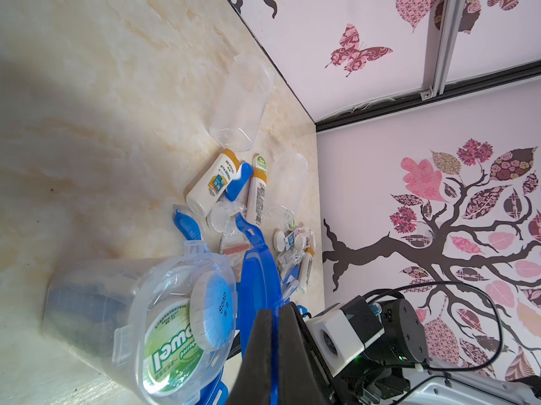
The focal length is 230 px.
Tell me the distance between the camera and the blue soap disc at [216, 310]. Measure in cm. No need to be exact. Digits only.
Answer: 14
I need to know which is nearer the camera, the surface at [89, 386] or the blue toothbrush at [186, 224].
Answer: surface at [89, 386]
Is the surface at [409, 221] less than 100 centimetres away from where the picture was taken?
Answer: Yes
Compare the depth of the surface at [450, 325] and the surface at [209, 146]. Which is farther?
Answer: surface at [450, 325]
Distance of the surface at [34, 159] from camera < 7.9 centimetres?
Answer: No
